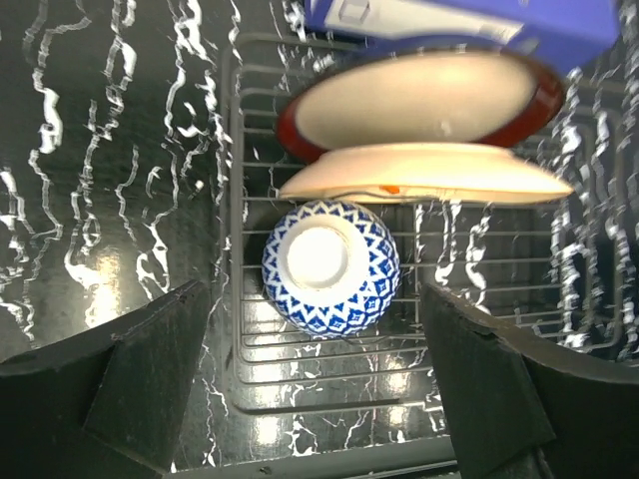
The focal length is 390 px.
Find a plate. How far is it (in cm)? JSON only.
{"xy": [380, 174], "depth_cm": 20.2}
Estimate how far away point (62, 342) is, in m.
0.087
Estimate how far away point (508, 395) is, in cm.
8.4
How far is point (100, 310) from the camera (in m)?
0.324
